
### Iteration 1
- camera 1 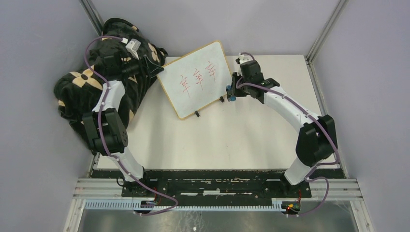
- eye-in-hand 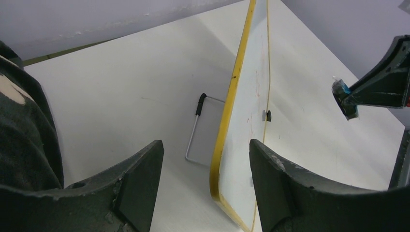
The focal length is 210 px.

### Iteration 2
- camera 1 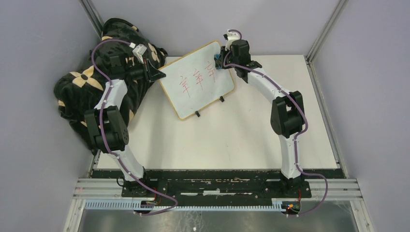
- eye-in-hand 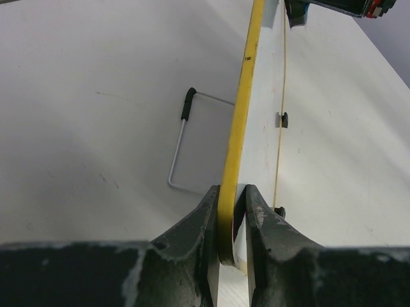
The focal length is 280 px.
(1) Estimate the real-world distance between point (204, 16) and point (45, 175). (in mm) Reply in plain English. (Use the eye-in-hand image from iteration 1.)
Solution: Around 533 mm, point to point.
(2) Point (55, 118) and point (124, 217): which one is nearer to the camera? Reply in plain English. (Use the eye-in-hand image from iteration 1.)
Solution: Closer: point (124, 217)
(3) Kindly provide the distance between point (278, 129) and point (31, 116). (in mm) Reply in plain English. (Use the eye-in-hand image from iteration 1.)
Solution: I'd say 457 mm.
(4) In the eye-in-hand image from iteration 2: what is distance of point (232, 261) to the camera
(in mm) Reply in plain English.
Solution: Estimated at 109 mm.
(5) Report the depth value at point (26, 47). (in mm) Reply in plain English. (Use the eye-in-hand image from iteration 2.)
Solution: Point (26, 47) sits about 353 mm away.
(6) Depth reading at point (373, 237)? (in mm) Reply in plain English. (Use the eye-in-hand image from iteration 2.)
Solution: Estimated at 456 mm.
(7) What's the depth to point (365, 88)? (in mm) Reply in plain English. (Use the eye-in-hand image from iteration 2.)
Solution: About 618 mm from the camera.
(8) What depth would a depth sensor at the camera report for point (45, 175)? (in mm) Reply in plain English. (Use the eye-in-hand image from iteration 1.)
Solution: Maybe 208 mm.
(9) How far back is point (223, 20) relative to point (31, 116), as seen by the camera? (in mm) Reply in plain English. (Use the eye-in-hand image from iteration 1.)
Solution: About 381 mm further away.
